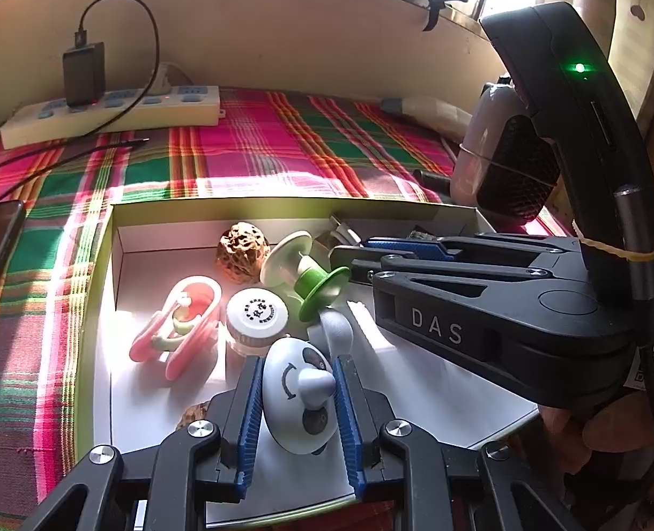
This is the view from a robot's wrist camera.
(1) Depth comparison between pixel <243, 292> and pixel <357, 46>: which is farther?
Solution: pixel <357, 46>
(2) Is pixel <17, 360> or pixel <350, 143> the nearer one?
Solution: pixel <17, 360>
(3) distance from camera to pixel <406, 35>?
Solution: 42.7 cm
